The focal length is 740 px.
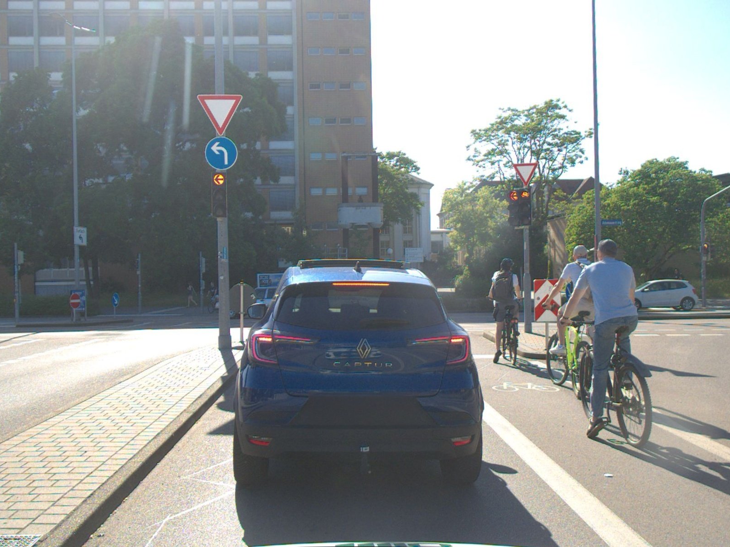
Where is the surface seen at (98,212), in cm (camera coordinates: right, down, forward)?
(-1744, -380, 4788)

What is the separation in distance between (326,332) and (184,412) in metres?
3.19

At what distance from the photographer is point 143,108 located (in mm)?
50158

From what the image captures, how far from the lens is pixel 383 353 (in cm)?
489

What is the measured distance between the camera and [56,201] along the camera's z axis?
1918 inches

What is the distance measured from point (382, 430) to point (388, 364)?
409 millimetres

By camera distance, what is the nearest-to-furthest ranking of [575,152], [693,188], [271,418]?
[271,418]
[693,188]
[575,152]

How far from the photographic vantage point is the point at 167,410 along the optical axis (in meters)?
7.45

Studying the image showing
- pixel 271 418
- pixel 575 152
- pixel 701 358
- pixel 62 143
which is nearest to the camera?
pixel 271 418

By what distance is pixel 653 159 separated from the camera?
46.8 meters

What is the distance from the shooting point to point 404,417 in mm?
4848

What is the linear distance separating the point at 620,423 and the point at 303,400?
404 cm

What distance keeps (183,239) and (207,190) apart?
487 centimetres

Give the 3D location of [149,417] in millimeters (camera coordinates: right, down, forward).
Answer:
(-2077, 1321, 7071)

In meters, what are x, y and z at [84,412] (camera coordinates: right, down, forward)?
(-2.81, 1.34, 7.36)

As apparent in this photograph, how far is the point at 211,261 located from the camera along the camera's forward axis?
53399 mm

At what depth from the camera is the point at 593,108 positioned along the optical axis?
25785 millimetres

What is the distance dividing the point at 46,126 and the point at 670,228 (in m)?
39.9

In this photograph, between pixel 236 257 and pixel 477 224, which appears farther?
pixel 477 224

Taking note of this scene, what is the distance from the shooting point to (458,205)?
79.4m

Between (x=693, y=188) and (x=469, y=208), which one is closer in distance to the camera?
(x=693, y=188)

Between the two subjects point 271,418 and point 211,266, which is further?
point 211,266

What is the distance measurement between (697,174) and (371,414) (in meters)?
42.9
